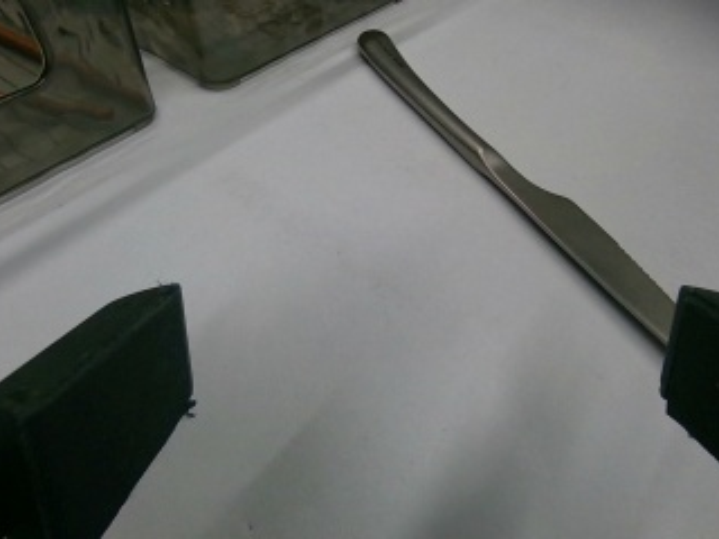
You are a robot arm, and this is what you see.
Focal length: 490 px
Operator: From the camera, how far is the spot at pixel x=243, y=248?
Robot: 0.165m
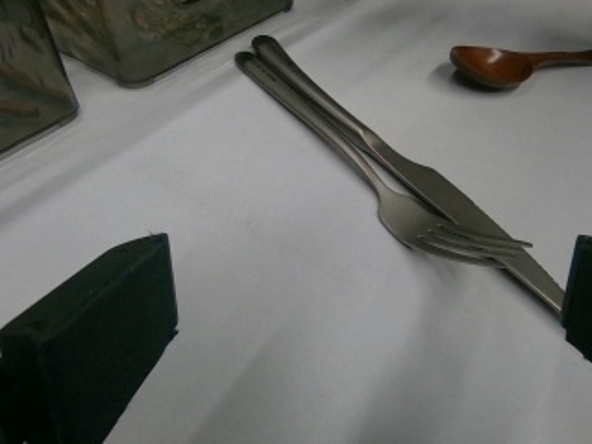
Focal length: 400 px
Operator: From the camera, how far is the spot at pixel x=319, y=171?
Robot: 0.186m
